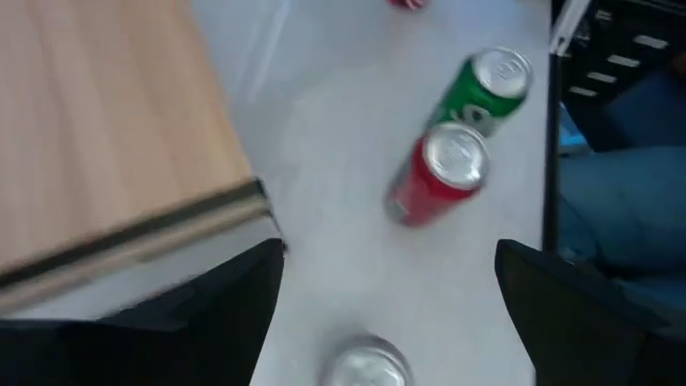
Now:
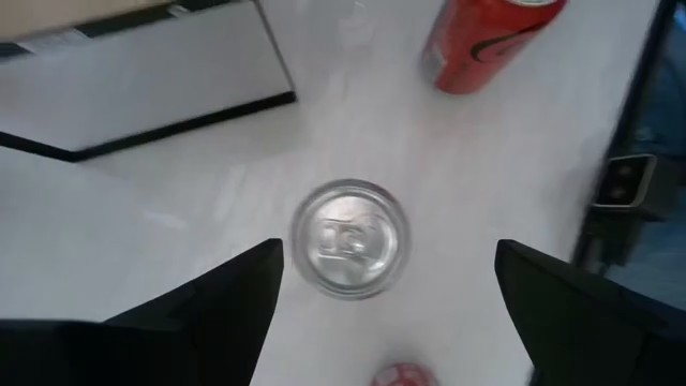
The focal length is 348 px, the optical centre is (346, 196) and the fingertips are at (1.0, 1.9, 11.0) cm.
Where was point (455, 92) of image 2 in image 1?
[415, 226]
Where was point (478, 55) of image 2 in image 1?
[430, 210]
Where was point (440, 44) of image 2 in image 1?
[401, 200]
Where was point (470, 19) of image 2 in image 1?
[420, 190]
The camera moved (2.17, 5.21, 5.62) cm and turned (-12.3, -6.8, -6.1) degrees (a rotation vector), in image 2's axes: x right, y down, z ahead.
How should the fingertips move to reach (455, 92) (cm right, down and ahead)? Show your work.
Match in image 1: (415, 226)
Lens distortion: small
Corrected for the turn = (415, 226) rotated by (12.3, 6.8, 6.1) degrees = (460, 161)
Parallax in y = 161 - 92 = 69 px
Pixels from centre = 161 - 196 = -35 px
Depth = (focal length * move down - pixels from centre * move ahead) / parallax = (348 * 5.21 - (-35) * 5.62) / 69 = (1813.08 - (-196.7)) / 69 = 2009.78 / 69 = 29.1 cm
Right of the camera = (x - centre x) * depth / focal length = (455 - 346) * 29.1 / 348 = 9.1 cm
Down from the camera = (y - centre y) * depth / focal length = (92 - 196) * 29.1 / 348 = -8.7 cm
From the fingertips = (right, down, depth) - fingertips = (9.1, -8.7, 29.1) - (1.0, 1.9, 11.0) = (8.1, -10.6, 18.1) cm
If I closed now, would that point be between the fingertips? no
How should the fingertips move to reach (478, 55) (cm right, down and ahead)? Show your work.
Match in image 1: (430, 210)
Lens distortion: small
Corrected for the turn = (430, 210) rotated by (12.3, 6.8, 6.1) degrees = (479, 146)
Parallax in y = 146 - 55 = 91 px
Pixels from centre = 146 - 196 = -50 px
Depth = (focal length * move down - pixels from centre * move ahead) / parallax = (348 * 5.21 - (-50) * 5.62) / 91 = (1813.08 - (-281)) / 91 = 2094.08 / 91 = 23.0 cm
Right of the camera = (x - centre x) * depth / focal length = (478 - 346) * 23.0 / 348 = 8.7 cm
Down from the camera = (y - centre y) * depth / focal length = (55 - 196) * 23.0 / 348 = -9.3 cm
From the fingertips = (right, down, depth) - fingertips = (8.7, -9.3, 23.0) - (1.0, 1.9, 11.0) = (7.7, -11.2, 12.0) cm
If I closed now, would that point be between the fingertips? no
